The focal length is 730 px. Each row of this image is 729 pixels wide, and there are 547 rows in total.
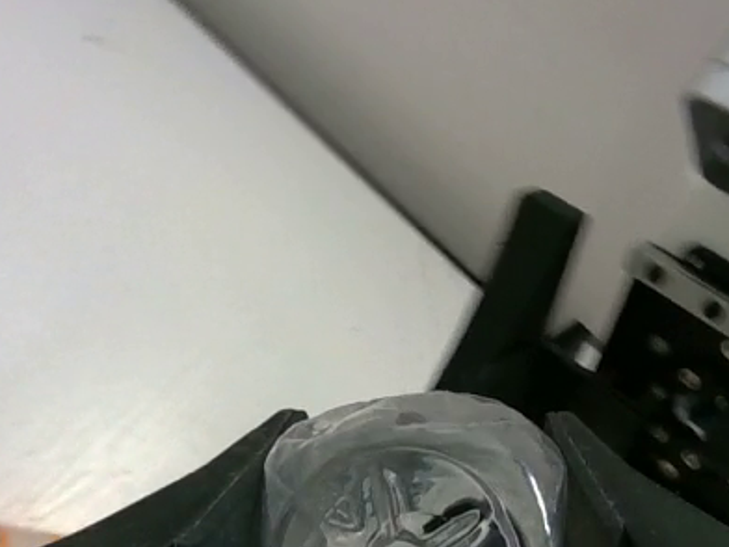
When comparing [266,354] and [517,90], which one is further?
[517,90]

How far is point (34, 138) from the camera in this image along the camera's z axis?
0.57 metres

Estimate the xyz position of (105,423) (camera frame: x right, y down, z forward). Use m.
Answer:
(-0.165, 0.097, 0.480)

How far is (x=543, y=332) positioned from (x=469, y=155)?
1.607 ft

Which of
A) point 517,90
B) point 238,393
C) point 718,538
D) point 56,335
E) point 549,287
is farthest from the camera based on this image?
point 517,90

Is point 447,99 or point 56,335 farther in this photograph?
point 447,99

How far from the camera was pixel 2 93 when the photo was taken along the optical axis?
0.58 m

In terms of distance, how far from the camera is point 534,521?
11.2cm

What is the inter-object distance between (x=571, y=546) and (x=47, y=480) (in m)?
0.41

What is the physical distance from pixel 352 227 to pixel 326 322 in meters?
0.12

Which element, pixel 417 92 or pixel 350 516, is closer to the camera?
pixel 350 516

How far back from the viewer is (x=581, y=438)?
0.12 m

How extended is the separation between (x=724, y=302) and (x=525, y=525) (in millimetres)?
122

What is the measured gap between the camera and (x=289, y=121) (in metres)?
0.73

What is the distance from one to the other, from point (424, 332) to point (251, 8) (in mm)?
358

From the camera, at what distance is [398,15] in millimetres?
673

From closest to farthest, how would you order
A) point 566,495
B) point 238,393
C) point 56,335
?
1. point 566,495
2. point 56,335
3. point 238,393

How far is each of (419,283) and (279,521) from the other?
0.59 m

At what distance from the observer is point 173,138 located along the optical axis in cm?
64.1

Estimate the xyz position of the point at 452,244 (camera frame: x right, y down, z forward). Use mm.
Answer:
(94, -30, 772)

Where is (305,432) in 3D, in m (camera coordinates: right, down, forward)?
(-0.010, 0.028, 0.129)

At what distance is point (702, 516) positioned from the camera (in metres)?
0.08

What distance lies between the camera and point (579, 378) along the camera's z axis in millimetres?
238
